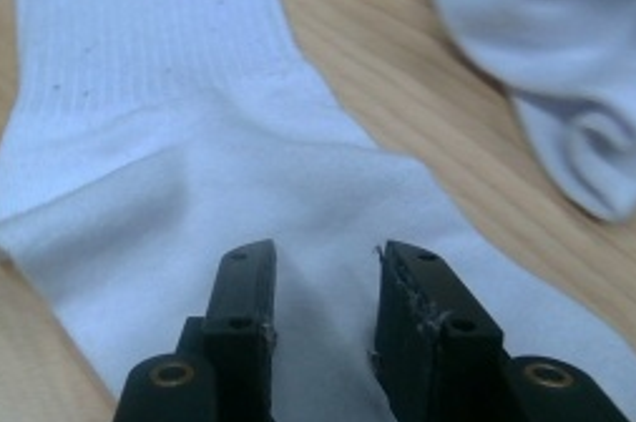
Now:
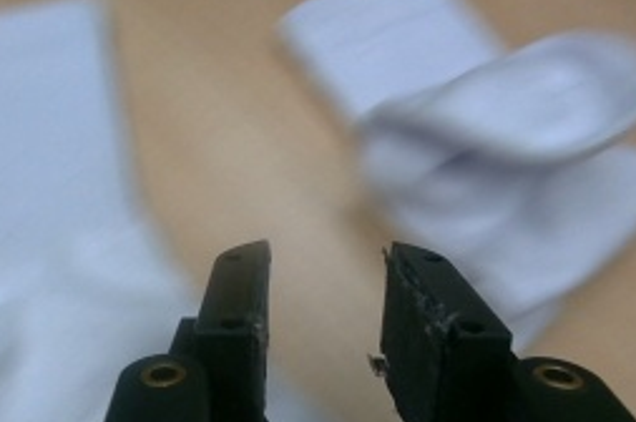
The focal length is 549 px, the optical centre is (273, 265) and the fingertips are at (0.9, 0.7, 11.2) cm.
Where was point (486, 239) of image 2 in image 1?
[595, 69]
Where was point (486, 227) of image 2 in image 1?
[597, 53]
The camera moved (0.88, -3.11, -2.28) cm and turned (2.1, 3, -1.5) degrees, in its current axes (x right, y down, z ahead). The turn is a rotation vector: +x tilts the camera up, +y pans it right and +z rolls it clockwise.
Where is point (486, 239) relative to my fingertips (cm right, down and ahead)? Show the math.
Same point in image 1: (595, 69)
Lens distortion: small
With the camera's turn undone = (595, 69) rotated by (-2.1, -3, 1.5) degrees = (559, 104)
Parallax in y = 104 - 239 = -135 px
Pixels from centre = 104 - 265 = -161 px
Depth = (focal length × move down - pixels from centre × move ahead) / parallax = (549 × (-3.11) - (-161) × (-2.28)) / (-135) = (-1707.39 - 367.08) / (-135) = -2074.47 / (-135) = 15.4 cm
Right of the camera = (x - centre x) × depth / focal length = (486 - 273) × 15.4 / 549 = 6.0 cm
Down from the camera = (y - centre y) × depth / focal length = (239 - 265) × 15.4 / 549 = -0.7 cm
From the fingertips = (right, down, depth) - fingertips = (6.0, -0.7, 15.4) - (0.9, 0.7, 11.2) = (5.1, -1.4, 4.2) cm
Would the fingertips close on that exact spot? no
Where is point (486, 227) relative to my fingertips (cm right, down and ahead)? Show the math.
Same point in image 1: (597, 53)
Lens distortion: small
With the camera's turn undone = (597, 53) rotated by (-2.1, -3, 1.5) degrees = (560, 89)
Parallax in y = 89 - 227 = -138 px
Pixels from centre = 89 - 265 = -176 px
Depth = (focal length × move down - pixels from centre × move ahead) / parallax = (549 × (-3.11) - (-176) × (-2.28)) / (-138) = (-1707.39 - 401.28) / (-138) = -2108.67 / (-138) = 15.3 cm
Right of the camera = (x - centre x) × depth / focal length = (486 - 273) × 15.3 / 549 = 5.9 cm
Down from the camera = (y - centre y) × depth / focal length = (227 - 265) × 15.3 / 549 = -1.1 cm
From the fingertips = (right, down, depth) - fingertips = (5.9, -1.1, 15.3) - (0.9, 0.7, 11.2) = (5.0, -1.8, 4.1) cm
Would the fingertips close on that exact spot? no
